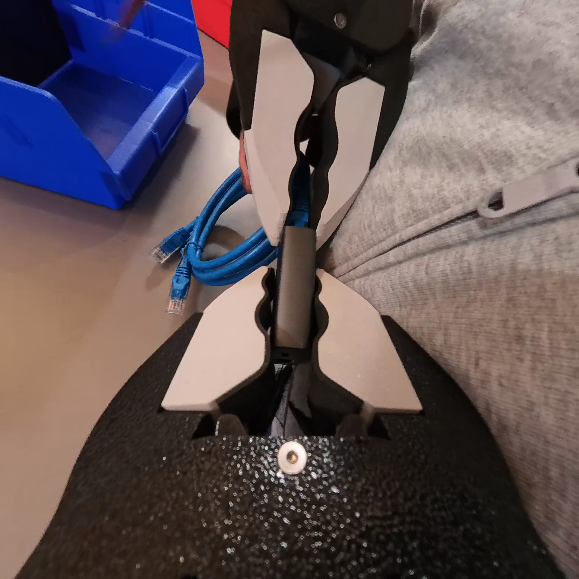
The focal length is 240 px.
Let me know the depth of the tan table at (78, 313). 0.179 m
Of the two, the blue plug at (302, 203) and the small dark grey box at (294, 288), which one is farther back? the blue plug
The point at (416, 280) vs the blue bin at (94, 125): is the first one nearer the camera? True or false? true
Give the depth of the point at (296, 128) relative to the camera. 0.116 m
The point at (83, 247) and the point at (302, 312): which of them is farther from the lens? the point at (83, 247)
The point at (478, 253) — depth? 0.084 m
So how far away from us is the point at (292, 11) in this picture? 0.108 m
